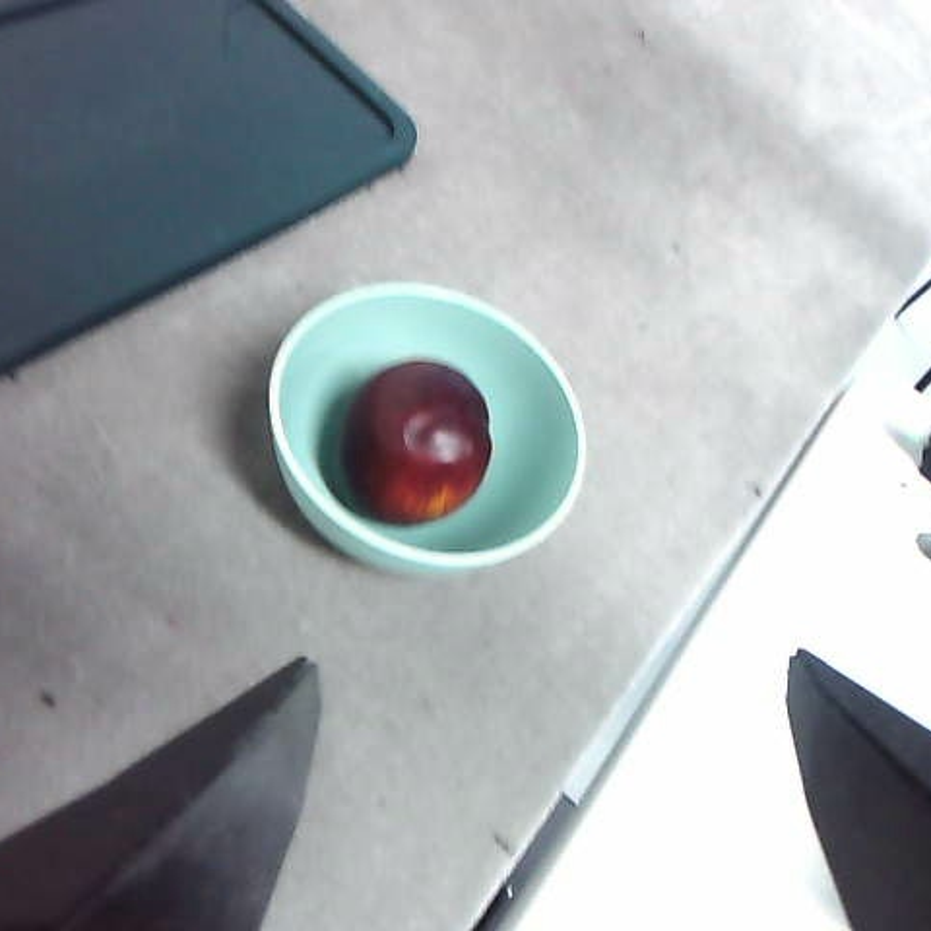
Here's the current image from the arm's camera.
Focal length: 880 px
- Would a sideways shift to the camera's left take the gripper toward or away from the red apple?
= toward
- Swiping the red apple away from the gripper: right or left, from the camera's view?
= left
